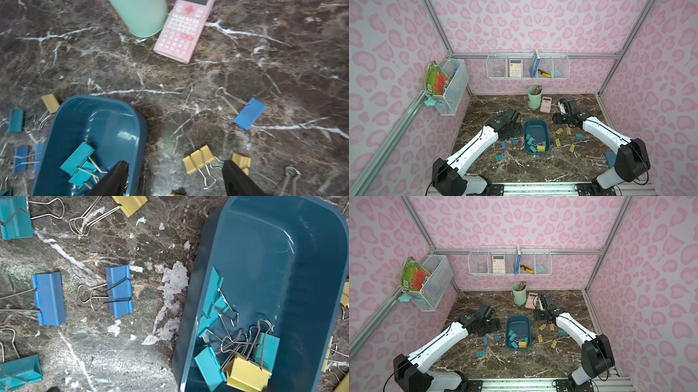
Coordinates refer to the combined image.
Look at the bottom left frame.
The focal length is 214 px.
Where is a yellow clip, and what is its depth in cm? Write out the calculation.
Position in the image: (247, 375)
Edges: (241, 390), (254, 363)
Size in pixels = sqrt((254 - 241)^2 + (390 - 363)^2) = 30 px
True size: about 3.8 cm
Distance from the camera = focal length * true size / size in pixels = 214 * 3.8 / 30 = 27.1 cm
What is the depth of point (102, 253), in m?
0.237
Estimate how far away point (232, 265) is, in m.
0.271
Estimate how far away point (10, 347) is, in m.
0.226
